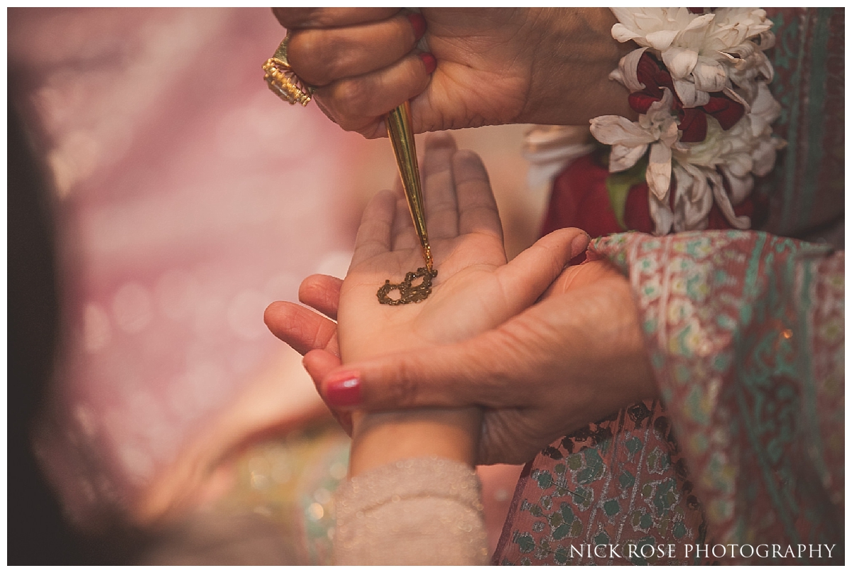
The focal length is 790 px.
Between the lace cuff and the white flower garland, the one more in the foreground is the lace cuff.
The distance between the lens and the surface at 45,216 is 516 mm.
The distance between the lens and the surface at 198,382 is 497 mm.
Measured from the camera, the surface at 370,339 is 406 mm away.
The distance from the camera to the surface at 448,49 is 465 mm.
